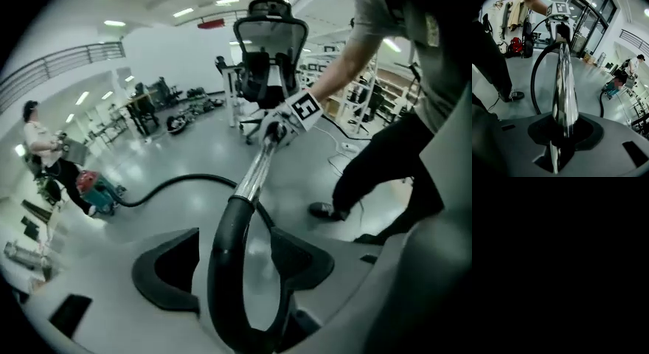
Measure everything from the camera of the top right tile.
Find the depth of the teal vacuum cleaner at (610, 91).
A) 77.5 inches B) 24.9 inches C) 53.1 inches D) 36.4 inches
D
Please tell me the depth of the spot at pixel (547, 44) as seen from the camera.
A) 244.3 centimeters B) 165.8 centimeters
B
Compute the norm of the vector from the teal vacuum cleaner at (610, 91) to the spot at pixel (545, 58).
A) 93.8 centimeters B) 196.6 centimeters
B
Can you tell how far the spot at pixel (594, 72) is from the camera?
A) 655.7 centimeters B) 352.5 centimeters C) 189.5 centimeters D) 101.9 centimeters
C
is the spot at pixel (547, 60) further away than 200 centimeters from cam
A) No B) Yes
A
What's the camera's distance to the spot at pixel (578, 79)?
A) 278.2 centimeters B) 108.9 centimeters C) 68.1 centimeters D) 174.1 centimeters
B
